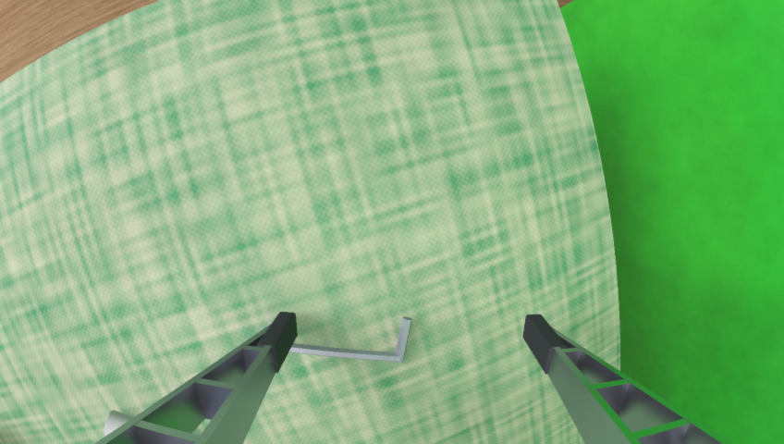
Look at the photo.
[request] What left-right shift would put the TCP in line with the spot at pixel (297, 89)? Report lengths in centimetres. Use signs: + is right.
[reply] -4.2
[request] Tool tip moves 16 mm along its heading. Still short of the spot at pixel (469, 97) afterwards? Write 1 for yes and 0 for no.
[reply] 1
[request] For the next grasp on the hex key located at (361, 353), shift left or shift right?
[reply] left
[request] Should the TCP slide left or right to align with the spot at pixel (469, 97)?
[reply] right
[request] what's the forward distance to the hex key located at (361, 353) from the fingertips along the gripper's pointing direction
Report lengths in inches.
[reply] 0.2
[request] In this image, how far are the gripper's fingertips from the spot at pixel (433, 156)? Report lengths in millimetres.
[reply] 66
